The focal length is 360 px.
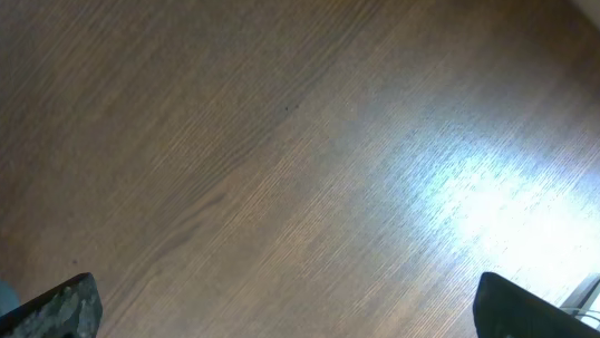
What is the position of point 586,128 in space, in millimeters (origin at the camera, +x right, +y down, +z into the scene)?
(308, -43, 394)

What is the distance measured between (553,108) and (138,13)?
42.6 centimetres

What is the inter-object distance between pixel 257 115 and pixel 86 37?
0.17 m

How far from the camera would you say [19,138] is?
0.32 meters

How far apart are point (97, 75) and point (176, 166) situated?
0.11 m

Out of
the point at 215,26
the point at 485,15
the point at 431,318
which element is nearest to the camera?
the point at 215,26

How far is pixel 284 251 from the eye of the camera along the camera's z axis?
1.208 ft

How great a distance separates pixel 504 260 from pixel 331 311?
19.9 cm

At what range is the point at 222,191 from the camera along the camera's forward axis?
1.149ft

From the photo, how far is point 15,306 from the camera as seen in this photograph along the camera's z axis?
336 millimetres

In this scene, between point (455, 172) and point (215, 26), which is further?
point (455, 172)

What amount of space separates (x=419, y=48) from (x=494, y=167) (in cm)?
14.9

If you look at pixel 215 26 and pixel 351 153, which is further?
pixel 351 153

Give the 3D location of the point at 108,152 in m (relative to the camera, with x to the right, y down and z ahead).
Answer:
(-0.178, -0.016, 0.330)

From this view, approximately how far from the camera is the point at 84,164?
32.9 centimetres

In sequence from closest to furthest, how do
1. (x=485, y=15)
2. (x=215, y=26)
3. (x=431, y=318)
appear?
(x=215, y=26) → (x=485, y=15) → (x=431, y=318)

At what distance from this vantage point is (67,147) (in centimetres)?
32.4

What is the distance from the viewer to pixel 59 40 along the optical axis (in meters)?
0.31

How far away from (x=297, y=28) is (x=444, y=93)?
6.34 inches

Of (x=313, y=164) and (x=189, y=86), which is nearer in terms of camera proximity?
(x=189, y=86)

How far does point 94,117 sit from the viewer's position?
1.063ft

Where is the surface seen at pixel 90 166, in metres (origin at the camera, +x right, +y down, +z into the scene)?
(-0.195, -0.002, 0.330)

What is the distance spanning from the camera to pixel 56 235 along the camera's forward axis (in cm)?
33.5
